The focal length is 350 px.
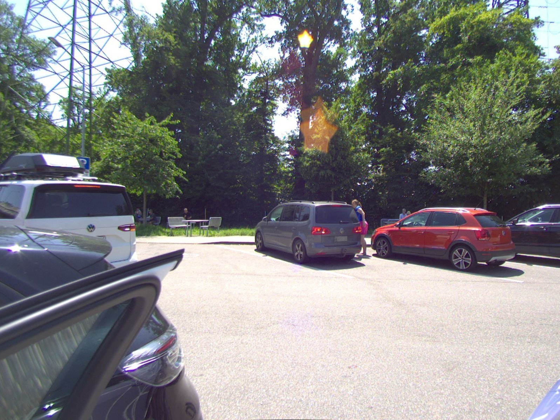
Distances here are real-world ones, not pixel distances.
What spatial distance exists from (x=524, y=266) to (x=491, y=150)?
9.24 meters

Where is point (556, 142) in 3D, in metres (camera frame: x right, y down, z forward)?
(16.82, -3.71, 18.58)

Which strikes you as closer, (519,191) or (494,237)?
(494,237)

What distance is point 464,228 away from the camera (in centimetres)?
796

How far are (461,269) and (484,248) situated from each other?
28.1 inches

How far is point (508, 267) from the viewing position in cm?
821

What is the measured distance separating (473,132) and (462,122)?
1534 millimetres

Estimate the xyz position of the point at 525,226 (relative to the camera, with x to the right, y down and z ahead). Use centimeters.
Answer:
(729, 43, 911)

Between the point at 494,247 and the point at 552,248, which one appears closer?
the point at 494,247

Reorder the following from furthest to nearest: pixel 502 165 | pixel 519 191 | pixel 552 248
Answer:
pixel 519 191
pixel 502 165
pixel 552 248

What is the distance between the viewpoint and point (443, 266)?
832cm

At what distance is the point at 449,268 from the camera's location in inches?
316

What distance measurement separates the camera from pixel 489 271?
25.3 feet

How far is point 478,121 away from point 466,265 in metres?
12.7

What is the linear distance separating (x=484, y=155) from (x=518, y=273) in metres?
9.80

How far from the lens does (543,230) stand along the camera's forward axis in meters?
8.75

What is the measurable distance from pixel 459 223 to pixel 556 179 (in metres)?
16.3

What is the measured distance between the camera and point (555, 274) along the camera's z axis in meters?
7.23

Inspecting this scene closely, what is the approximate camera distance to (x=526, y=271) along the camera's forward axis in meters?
7.60

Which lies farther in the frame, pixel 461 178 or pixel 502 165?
pixel 461 178

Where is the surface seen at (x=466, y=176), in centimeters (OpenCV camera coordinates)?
(1153, -183, 1884)

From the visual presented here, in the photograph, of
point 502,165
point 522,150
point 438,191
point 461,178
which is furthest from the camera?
point 438,191

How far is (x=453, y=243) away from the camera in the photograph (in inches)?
320
